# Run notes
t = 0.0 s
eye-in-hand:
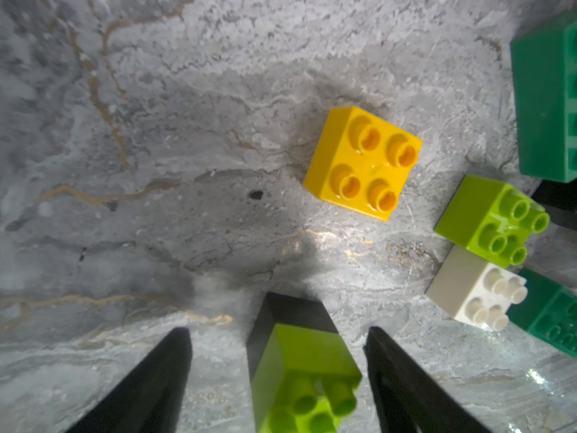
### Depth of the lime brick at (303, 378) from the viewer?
7.5 centimetres

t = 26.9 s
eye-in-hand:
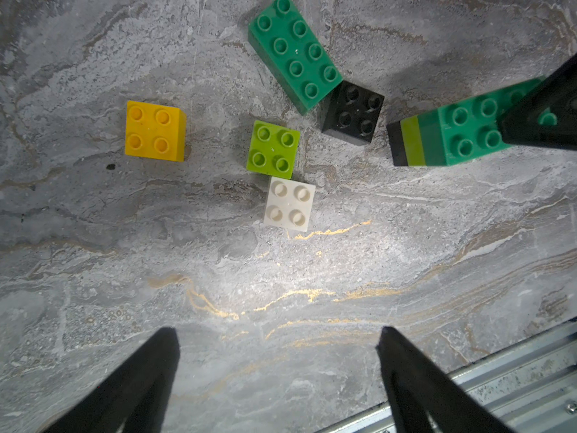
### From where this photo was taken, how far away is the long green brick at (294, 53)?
15.5 centimetres

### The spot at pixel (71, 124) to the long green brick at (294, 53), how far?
15.8 centimetres

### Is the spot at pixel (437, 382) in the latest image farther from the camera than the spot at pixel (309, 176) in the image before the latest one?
no

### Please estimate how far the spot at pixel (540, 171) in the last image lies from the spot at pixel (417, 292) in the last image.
14.5 centimetres

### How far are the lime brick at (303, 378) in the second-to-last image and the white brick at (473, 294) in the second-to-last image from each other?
10.0 centimetres

